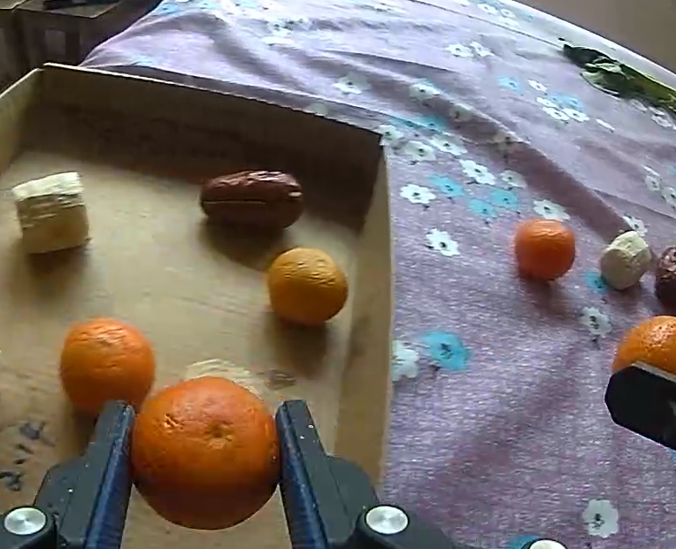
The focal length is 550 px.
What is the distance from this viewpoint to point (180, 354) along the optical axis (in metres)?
0.205

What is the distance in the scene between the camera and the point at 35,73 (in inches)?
10.20

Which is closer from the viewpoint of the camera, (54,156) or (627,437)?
(627,437)

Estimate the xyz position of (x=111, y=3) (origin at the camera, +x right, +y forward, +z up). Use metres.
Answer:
(-0.537, 1.167, 0.698)

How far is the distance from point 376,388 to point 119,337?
9.0 cm

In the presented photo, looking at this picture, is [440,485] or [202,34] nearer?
[440,485]

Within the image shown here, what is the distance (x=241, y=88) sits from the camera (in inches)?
14.02

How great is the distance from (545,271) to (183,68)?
0.282 metres

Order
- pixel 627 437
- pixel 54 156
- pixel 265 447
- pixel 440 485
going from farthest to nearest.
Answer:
1. pixel 54 156
2. pixel 627 437
3. pixel 440 485
4. pixel 265 447

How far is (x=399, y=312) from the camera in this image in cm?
26.0

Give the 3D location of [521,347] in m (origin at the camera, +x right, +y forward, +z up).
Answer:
(0.094, 0.262, -0.036)

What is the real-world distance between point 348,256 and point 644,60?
0.711 meters

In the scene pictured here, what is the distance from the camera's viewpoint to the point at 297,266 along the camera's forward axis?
0.217 meters

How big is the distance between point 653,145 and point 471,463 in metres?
0.436

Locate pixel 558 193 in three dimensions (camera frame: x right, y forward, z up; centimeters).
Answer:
(15.9, 36.1, 5.6)

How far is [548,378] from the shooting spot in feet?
0.818

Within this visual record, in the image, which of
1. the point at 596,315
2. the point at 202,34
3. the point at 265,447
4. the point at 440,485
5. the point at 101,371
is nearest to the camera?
the point at 265,447

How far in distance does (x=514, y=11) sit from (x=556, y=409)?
24.93 inches

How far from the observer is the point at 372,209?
0.276 m

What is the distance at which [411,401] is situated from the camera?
0.228m

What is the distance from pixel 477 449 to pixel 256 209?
147 mm

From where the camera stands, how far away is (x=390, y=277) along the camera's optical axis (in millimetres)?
217

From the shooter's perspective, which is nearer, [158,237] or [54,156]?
[158,237]
